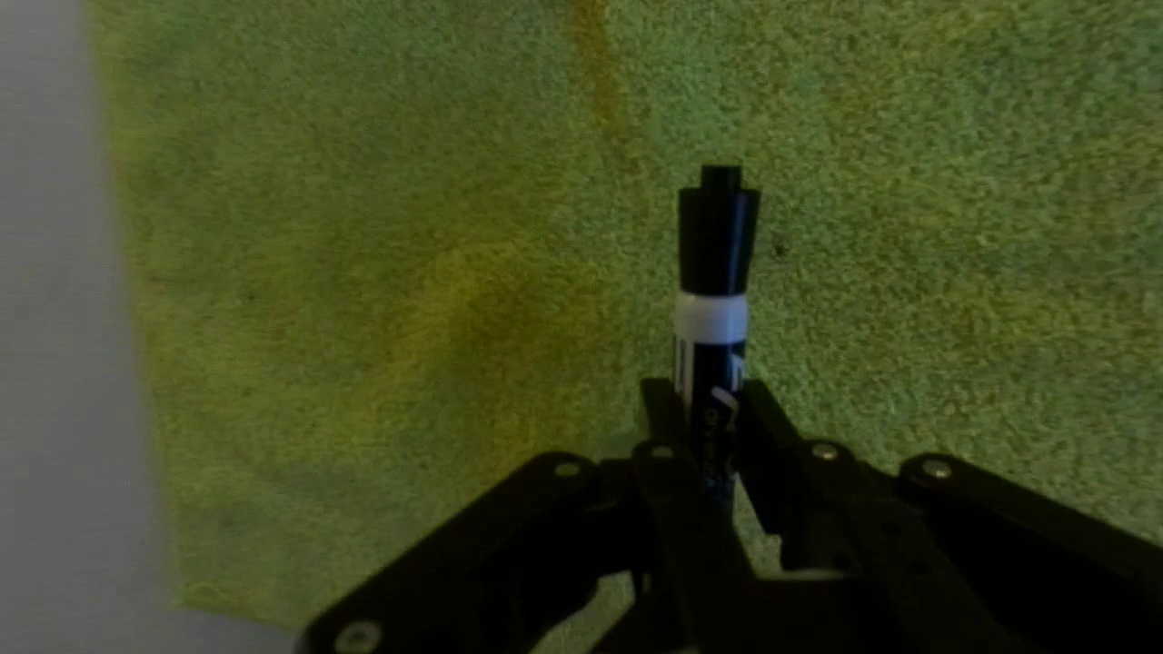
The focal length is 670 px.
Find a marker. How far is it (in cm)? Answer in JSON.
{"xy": [716, 205], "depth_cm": 14.1}
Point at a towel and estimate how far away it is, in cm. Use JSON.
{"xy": [405, 166], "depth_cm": 20.7}
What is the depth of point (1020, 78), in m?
0.161
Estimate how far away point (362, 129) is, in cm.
20.8
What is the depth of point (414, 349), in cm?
22.3
